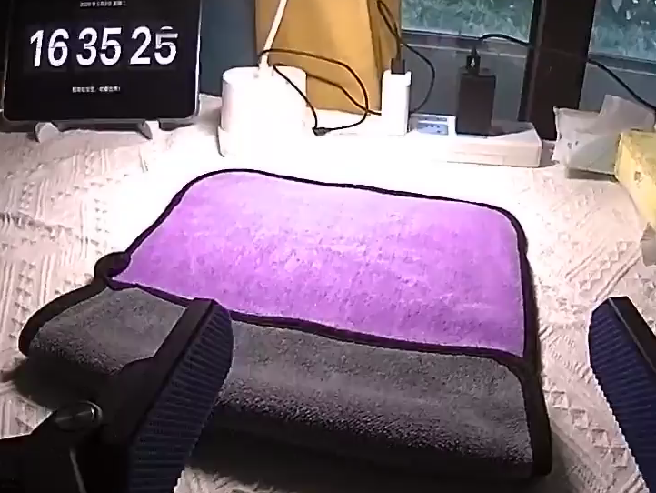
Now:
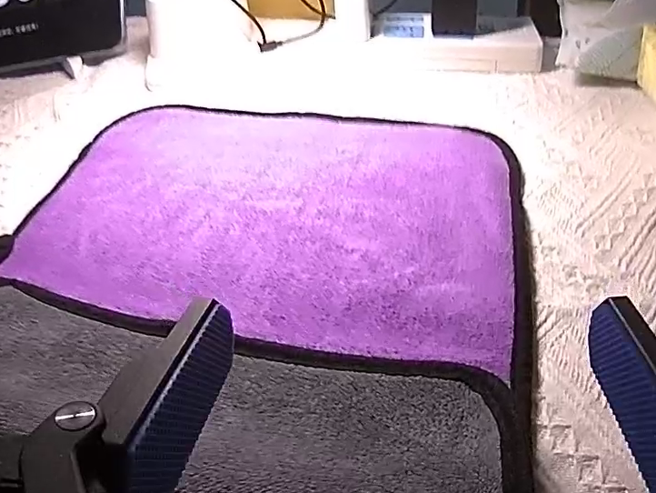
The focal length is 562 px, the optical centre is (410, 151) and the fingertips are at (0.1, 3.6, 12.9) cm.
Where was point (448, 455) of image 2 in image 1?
[486, 398]
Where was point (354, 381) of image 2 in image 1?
[419, 357]
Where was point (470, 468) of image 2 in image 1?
[502, 404]
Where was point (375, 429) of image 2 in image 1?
[436, 385]
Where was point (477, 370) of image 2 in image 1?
[502, 353]
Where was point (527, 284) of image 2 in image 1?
[532, 308]
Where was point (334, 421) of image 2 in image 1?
[408, 380]
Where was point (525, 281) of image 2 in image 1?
[530, 306]
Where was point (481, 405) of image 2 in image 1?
[507, 372]
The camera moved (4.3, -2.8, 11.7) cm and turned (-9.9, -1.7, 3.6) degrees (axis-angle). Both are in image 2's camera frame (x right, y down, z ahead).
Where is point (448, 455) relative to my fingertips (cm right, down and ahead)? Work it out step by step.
Same point in image 1: (486, 398)
Lens distortion: noticeable, but triangulation still works here
Corrected for the turn = (486, 398) rotated by (9.9, 1.7, -3.6) degrees = (510, 285)
Parallax in y = 285 - 455 = -170 px
Pixels from centre = 285 - 151 = 134 px
Depth = (focal length * move down - pixels from centre * move ahead) / parallax = (562 * (-2.8) - 134 * 11.7) / (-170) = (-1573.6 - 1567.8) / (-170) = -3141.4 / (-170) = 18.5 cm
Right of the camera ~ 1.4 cm
Down from the camera ~ 11.2 cm
Offset = (right, down, depth) - fingertips = (1.4, 11.2, 18.5) - (0.1, 3.6, 12.9) = (1.3, 7.6, 5.6) cm
Between the fingers? no
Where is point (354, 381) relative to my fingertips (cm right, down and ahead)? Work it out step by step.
Same point in image 1: (419, 357)
Lens distortion: noticeable, but triangulation still works here
Corrected for the turn = (419, 357) rotated by (9.9, 1.7, -3.6) degrees = (444, 251)
Parallax in y = 251 - 381 = -130 px
Pixels from centre = 251 - 151 = 100 px
Depth = (focal length * move down - pixels from centre * move ahead) / parallax = (562 * (-2.8) - 100 * 11.7) / (-130) = (-1573.6 - 1170) / (-130) = -2743.6 / (-130) = 21.1 cm
Right of the camera ~ -2.2 cm
Down from the camera ~ 9.2 cm
Offset = (right, down, depth) - fingertips = (-2.2, 9.2, 21.1) - (0.1, 3.6, 12.9) = (-2.3, 5.6, 8.2) cm
Between the fingers? no
